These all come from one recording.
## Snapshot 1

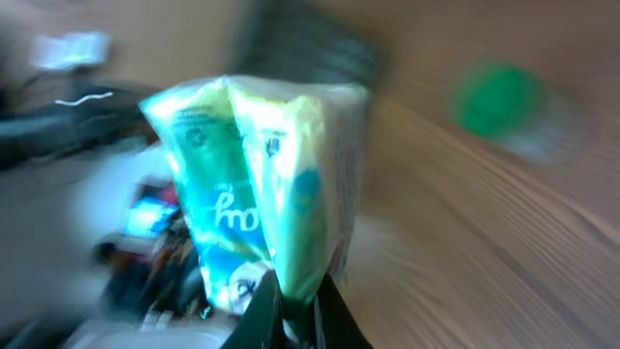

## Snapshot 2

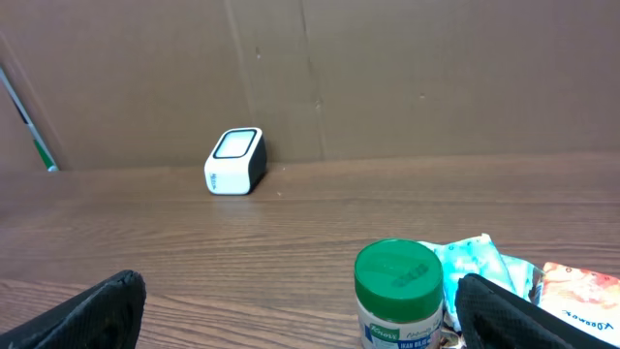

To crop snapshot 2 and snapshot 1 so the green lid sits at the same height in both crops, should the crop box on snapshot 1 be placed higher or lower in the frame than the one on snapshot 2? Higher
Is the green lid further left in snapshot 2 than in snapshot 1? Yes
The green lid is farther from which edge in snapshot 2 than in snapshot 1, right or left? Right
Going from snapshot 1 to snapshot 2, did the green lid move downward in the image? Yes
